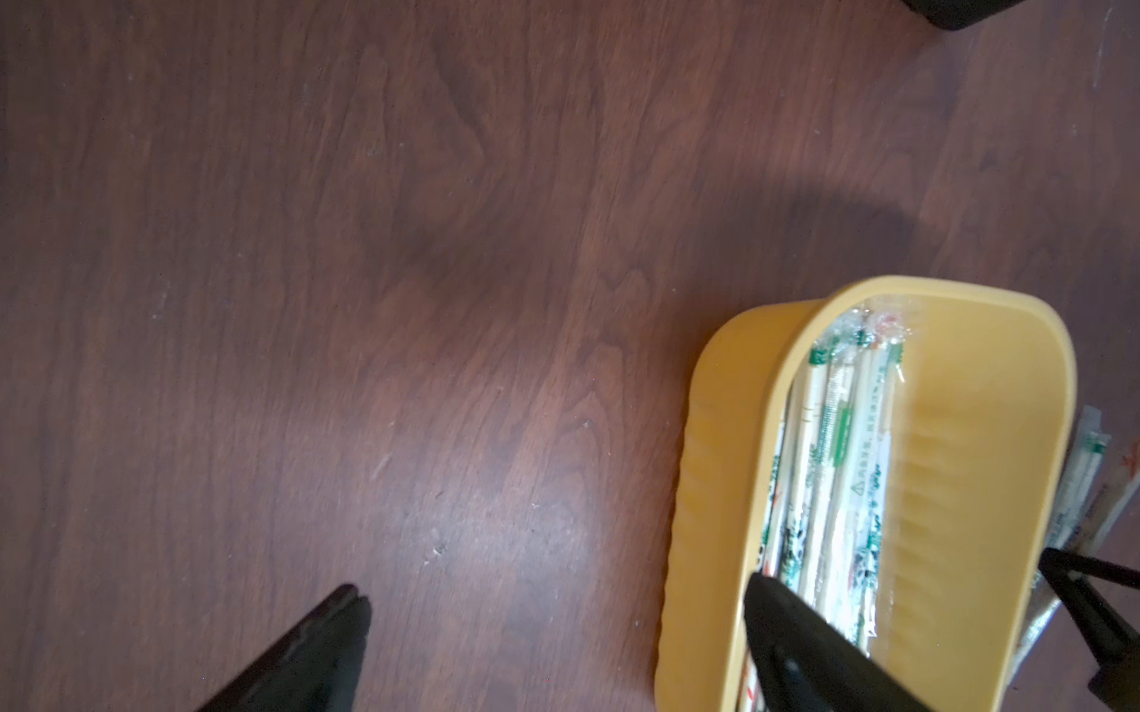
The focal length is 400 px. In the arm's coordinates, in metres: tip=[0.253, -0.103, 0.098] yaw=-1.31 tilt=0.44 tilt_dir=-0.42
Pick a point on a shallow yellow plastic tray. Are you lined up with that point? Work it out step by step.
Shallow yellow plastic tray: at (979, 438)
Spot straight below the gripper: (508, 457)
Gap right in the picture ~ 0.228 m
Gap up in the picture ~ 0.000 m
Picture right, in the arm's axes = (cos(yaw), sin(yaw)) = (cos(-1.31), sin(-1.31)) = (0.258, -0.966)
Picture up, in the arm's axes = (-sin(yaw), cos(yaw)) = (0.966, 0.258)
Move = gap right * picture right + gap up * picture up = 0.228 * (0.258, -0.966) + 0.000 * (0.966, 0.258) = (0.059, -0.220) m
Target = tip + move = (0.253, -0.103) + (0.059, -0.220) = (0.312, -0.323) m
Distance to move = sqrt(0.059**2 + (-0.220)**2) = 0.228 m
Lined up (within 0.02 m)? 0.228 >= 0.02, so no
